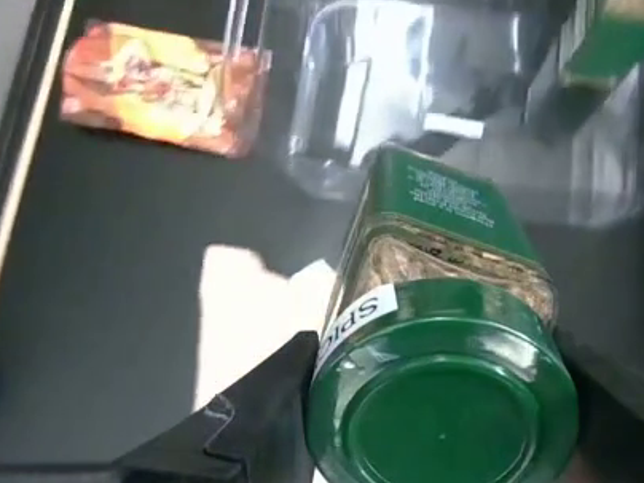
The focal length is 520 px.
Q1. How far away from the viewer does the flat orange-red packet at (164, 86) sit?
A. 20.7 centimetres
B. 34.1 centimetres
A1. B. 34.1 centimetres

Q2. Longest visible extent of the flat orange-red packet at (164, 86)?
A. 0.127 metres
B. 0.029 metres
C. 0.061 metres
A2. A. 0.127 metres

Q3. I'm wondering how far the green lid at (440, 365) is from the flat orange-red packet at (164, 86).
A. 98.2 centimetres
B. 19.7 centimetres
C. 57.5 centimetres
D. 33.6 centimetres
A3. D. 33.6 centimetres

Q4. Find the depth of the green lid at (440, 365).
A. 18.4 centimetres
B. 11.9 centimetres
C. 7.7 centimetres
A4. C. 7.7 centimetres

